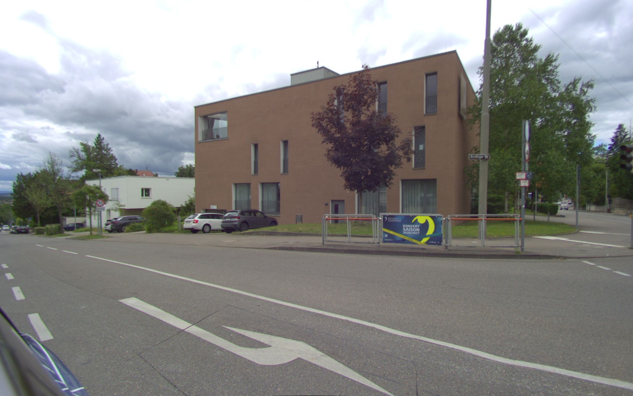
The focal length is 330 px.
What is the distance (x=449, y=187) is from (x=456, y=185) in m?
0.56

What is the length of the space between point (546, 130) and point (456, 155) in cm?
496

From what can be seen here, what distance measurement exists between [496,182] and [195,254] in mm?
15946

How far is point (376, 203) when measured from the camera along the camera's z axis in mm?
22142

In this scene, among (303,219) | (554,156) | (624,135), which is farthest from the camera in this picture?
(624,135)

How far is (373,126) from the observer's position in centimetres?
1503

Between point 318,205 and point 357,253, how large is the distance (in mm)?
13687

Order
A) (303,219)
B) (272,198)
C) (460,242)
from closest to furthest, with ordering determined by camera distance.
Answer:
(460,242) → (303,219) → (272,198)

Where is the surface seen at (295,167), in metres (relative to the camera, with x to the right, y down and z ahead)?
(-1.26, -2.19, 25.26)

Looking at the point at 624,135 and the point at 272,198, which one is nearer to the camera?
the point at 272,198

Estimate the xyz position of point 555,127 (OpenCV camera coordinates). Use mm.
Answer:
(13629, -3781, 18394)

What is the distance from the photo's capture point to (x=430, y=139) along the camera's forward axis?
783 inches

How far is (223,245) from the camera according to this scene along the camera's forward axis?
1559cm

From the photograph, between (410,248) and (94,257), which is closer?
(410,248)

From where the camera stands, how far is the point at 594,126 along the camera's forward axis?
19.4 metres

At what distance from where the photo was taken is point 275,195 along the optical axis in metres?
26.8

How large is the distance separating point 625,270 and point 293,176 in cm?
2015

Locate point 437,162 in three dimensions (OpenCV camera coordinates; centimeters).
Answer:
(750, -198, 1970)

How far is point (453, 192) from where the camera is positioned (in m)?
19.2

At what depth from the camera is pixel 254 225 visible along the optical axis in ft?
71.5

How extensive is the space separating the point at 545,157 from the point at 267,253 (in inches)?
652

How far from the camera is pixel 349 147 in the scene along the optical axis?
630 inches

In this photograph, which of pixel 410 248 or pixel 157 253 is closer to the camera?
pixel 410 248
